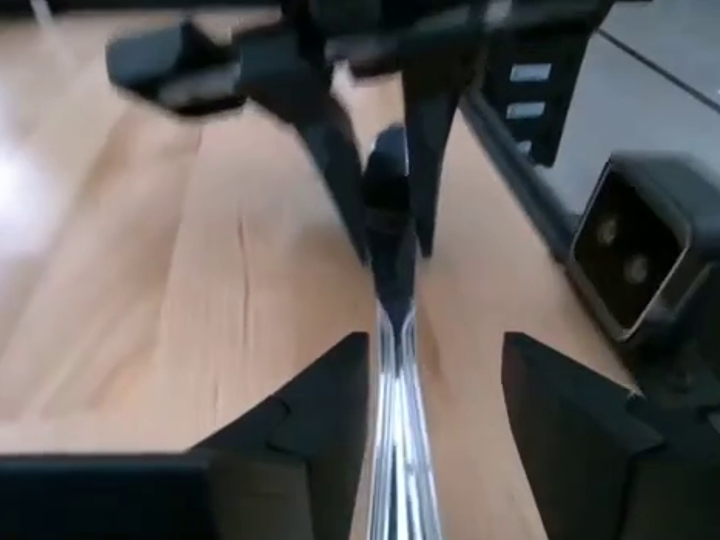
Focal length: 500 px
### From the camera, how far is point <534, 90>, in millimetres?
About 549 millimetres.

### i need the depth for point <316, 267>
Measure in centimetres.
About 19.2 centimetres.

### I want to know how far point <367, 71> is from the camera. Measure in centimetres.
Its depth is about 20.1 centimetres.

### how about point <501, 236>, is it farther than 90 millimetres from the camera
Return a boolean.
true

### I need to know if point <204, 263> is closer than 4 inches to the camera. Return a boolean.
false

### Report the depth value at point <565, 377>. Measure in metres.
0.078 metres or so.

